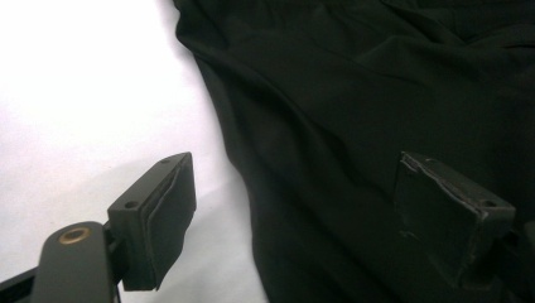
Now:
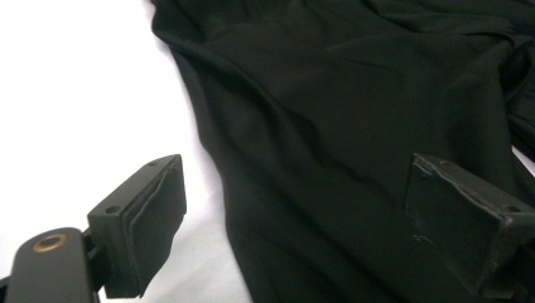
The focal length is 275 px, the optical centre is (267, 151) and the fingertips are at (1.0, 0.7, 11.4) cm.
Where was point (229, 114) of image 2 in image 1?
[255, 125]
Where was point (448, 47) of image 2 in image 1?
[484, 56]
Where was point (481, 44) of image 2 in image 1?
[523, 55]
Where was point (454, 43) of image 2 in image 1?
[491, 52]
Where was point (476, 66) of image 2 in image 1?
[518, 79]
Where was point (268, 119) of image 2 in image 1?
[296, 130]
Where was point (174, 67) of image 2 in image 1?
[197, 75]
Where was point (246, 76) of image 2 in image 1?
[273, 84]
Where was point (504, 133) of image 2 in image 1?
out of view
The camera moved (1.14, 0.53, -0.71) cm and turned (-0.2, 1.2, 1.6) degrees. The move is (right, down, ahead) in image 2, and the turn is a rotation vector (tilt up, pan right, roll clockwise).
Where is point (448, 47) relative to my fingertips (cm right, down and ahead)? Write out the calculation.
Match in image 1: (484, 56)
Lens distortion: small
Without the rotation = (484, 56) rotated by (0.2, -1.2, -1.6) degrees = (472, 51)
Shift in x = 472 − 448 = 24 px
Pixels from centre = 472 − 267 = 205 px
Depth = (focal length × move right − pixels from centre × move ahead) ÷ shift = (275 × 1.14 − 205 × (-0.71)) ÷ 24 = (313.5 − (-145.55)) ÷ 24 = 459.05 ÷ 24 = 19.1 cm
Right of the camera ≈ 12.7 cm
Down from the camera ≈ -7.4 cm
From the fingertips = (right, down, depth) − fingertips = (12.7, -7.4, 19.1) − (1.0, 0.7, 11.4) = (11.7, -8.1, 7.7) cm
Between the fingers? no
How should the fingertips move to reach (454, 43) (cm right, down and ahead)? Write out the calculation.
Match in image 1: (491, 52)
Lens distortion: small
Without the rotation = (491, 52) rotated by (0.2, -1.2, -1.6) degrees = (479, 47)
Shift in x = 479 − 454 = 25 px
Pixels from centre = 479 − 267 = 212 px
Depth = (focal length × move right − pixels from centre × move ahead) ÷ shift = (275 × 1.14 − 212 × (-0.71)) ÷ 25 = (313.5 − (-150.52)) ÷ 25 = 464.02 ÷ 25 = 18.6 cm
Right of the camera ≈ 12.8 cm
Down from the camera ≈ -7.4 cm
From the fingertips = (right, down, depth) − fingertips = (12.8, -7.4, 18.6) − (1.0, 0.7, 11.4) = (11.8, -8.1, 7.2) cm
Between the fingers? no
